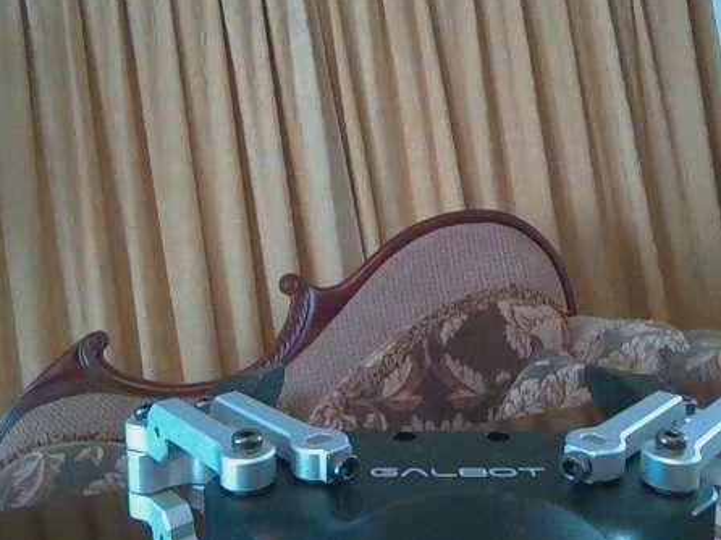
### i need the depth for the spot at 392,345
1613 millimeters.

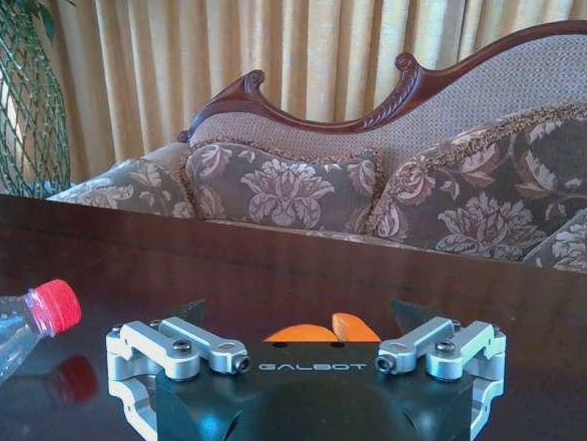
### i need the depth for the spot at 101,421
211 millimeters.

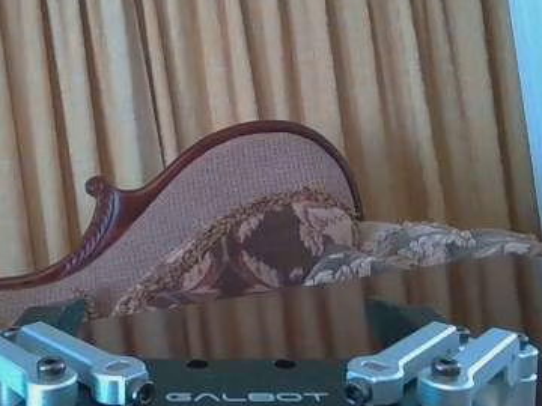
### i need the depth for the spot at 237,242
1553 millimeters.

